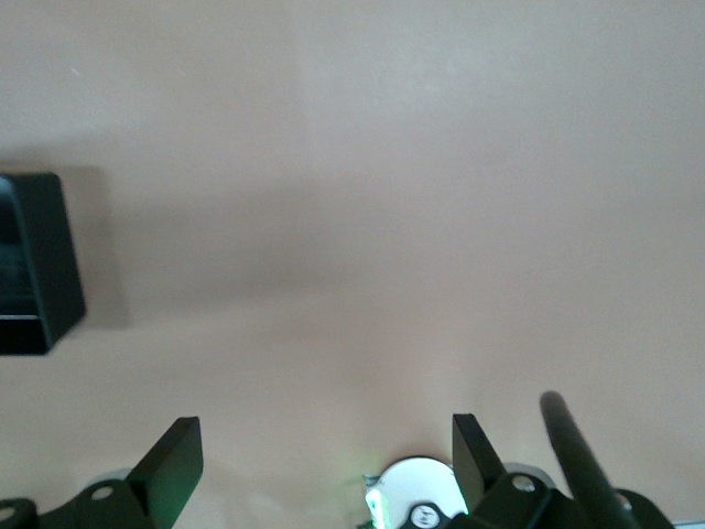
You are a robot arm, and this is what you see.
As for the spot at (429,46) and the spot at (232,498), the farther away is the spot at (232,498).
From the viewpoint, the spot at (637,358) is farther than the spot at (666,106) by approximately twelve centimetres.
In the real scene, the spot at (156,20) and the spot at (637,358) are separated by eighty-seven centimetres, point to point.
